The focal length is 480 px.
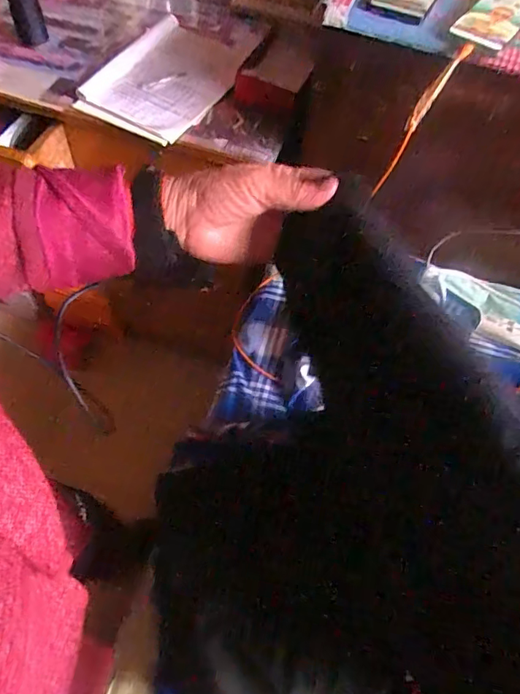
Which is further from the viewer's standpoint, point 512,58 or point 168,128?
point 168,128

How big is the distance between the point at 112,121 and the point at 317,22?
35.2 centimetres

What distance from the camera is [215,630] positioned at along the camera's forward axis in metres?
0.59

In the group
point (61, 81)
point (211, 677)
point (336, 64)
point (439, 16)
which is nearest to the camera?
point (211, 677)

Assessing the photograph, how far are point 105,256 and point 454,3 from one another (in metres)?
0.58

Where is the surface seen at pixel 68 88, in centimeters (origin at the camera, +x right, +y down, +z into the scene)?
(-33.7, -45.2, 84.8)

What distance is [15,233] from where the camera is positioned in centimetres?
33.2

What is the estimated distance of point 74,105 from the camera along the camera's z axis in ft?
2.66

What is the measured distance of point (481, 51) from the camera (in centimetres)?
58.3

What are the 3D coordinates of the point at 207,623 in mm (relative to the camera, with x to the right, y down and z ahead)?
(-67, 348, 597)

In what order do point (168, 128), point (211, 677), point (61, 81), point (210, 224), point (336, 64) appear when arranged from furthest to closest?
point (61, 81) → point (168, 128) → point (336, 64) → point (211, 677) → point (210, 224)

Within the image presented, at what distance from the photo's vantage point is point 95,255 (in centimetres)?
35.0

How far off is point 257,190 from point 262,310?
54.9cm

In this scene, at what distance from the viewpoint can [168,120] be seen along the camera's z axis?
803mm

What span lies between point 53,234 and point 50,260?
0.02 m

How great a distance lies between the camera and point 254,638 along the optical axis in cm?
58.1

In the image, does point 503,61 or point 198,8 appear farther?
point 198,8

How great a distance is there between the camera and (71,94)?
32.51 inches

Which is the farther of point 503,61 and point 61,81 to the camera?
point 61,81

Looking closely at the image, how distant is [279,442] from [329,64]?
0.55m

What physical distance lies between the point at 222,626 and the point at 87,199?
523mm

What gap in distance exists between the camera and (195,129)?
2.597ft

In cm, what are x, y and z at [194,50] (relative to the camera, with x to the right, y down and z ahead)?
(-11.7, -52.1, 86.3)
